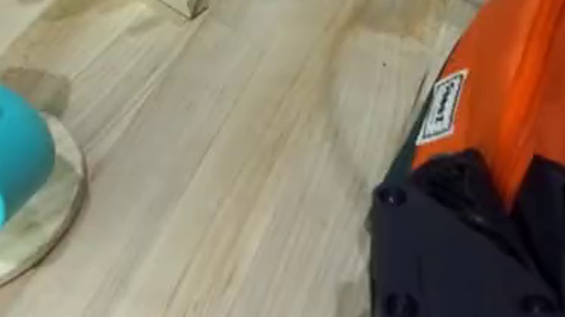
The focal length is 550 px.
Operator: I want to know how far the point at column 240, row 94 is from the camera. I need it in cm. Round it. Format: JSON
Robot: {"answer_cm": 31}
Operator: What's the camera's distance to the point at column 429, row 47? I need it in cm. Round it. Format: JSON
Robot: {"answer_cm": 32}
Operator: What is the distance between the camera and the point at column 340, row 219? I need it in cm. Round it. Format: JSON
Robot: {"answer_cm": 26}
